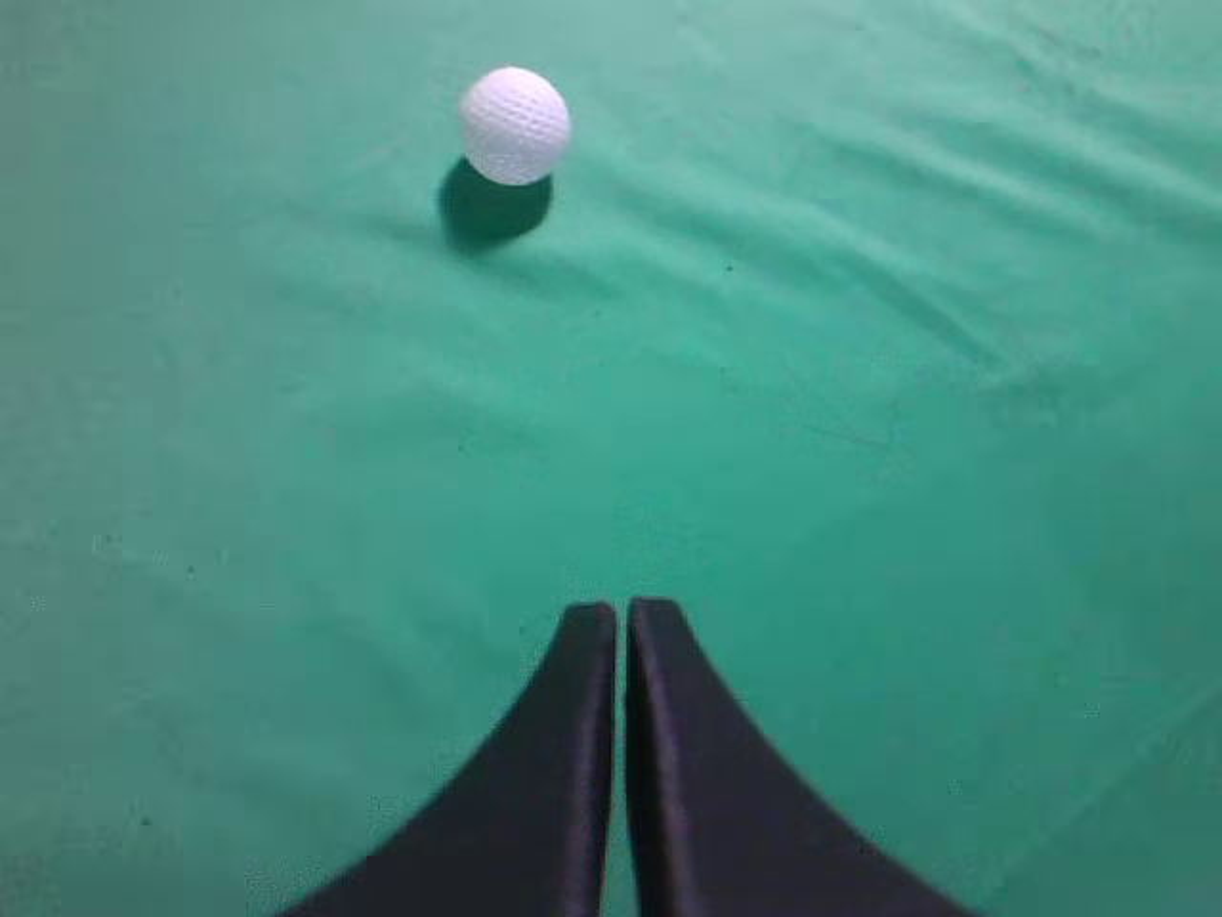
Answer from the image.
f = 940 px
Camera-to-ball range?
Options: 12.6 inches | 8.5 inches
12.6 inches
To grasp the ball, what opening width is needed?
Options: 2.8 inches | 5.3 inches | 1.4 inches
1.4 inches
